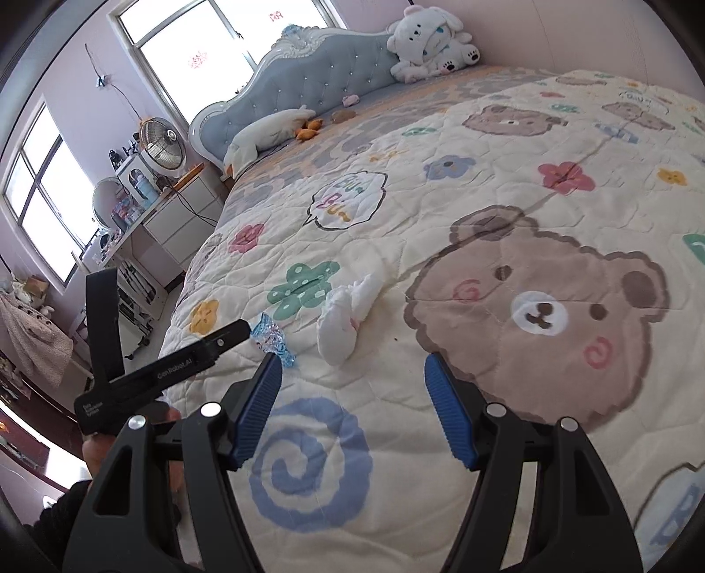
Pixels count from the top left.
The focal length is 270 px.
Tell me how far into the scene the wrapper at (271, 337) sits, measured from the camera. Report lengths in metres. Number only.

0.266

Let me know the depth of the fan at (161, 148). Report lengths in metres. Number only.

1.288

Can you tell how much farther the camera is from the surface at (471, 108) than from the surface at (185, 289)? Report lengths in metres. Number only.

0.082

